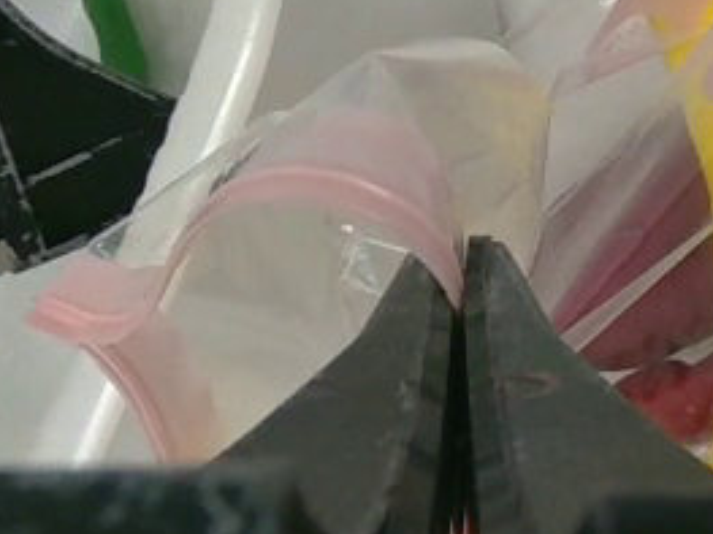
Checking: how far is point (595,426) from my camera right now?
Answer:
It's about 9.0 cm away.
Checking: how far is point (101,489) from my camera right now?
Answer:
It's about 3.7 cm away.
Checking: how far is point (389,378) from my camera right now?
Answer:
It's about 10.2 cm away.
Checking: how far is point (380,356) from my camera right now?
Answer:
It's about 10.8 cm away.
